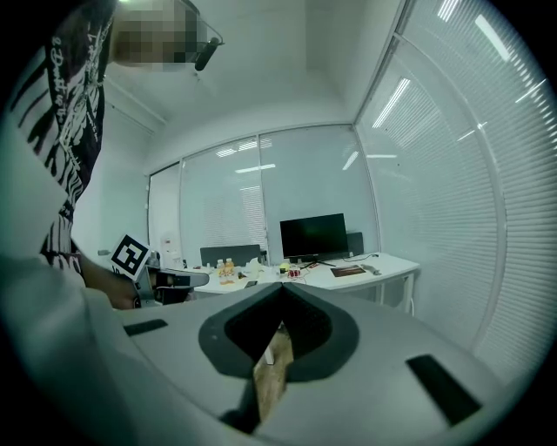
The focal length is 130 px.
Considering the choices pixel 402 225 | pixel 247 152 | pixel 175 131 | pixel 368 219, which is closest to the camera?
pixel 402 225

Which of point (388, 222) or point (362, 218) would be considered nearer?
point (388, 222)

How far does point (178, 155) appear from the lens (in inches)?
70.10

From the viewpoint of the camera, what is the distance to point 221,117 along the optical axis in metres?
1.701

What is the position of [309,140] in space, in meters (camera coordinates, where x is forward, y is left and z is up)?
(1.473, -0.365, 0.991)

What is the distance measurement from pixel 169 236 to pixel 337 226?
7.889 ft

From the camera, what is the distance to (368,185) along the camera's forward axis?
1.336m

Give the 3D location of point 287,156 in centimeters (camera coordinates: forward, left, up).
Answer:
(149.4, -9.1, 77.0)

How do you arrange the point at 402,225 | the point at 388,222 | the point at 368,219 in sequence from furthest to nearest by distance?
the point at 368,219 > the point at 388,222 > the point at 402,225

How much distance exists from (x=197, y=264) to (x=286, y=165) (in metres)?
1.737

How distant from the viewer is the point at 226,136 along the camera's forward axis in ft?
5.416

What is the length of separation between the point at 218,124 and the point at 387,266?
2.765 metres

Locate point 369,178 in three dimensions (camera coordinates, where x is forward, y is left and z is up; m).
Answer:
(1.334, -1.052, 0.493)

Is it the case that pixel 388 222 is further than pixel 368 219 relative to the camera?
No

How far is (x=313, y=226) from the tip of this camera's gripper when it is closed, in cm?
116.1

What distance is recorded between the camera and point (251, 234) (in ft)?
4.845

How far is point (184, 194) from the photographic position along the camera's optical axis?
1678 mm

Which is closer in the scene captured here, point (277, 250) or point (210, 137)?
point (277, 250)

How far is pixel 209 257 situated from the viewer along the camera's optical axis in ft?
4.865

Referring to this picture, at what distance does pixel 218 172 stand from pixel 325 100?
1.883 meters

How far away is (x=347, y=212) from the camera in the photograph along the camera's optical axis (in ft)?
4.434

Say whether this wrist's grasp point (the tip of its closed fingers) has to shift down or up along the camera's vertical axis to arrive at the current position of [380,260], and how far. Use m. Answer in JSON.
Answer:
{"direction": "down", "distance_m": 0.313}

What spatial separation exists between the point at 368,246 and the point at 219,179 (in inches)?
78.16

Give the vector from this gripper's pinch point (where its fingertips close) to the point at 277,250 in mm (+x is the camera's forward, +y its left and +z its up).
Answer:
(1319, 25, -284)

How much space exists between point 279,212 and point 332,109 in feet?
5.453

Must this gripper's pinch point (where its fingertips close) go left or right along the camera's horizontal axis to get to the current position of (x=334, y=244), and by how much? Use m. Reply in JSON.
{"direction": "right", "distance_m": 0.518}

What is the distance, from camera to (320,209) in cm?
139.5
